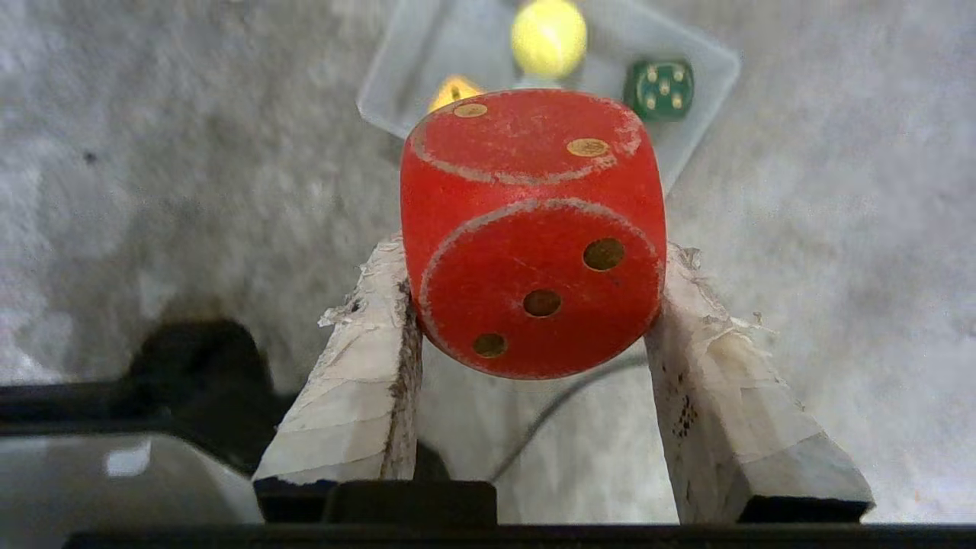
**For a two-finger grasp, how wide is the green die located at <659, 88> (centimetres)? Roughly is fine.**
Something like 6cm.

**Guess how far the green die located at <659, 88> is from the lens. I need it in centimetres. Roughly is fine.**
40cm or so.

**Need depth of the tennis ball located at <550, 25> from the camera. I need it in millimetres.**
About 406mm.

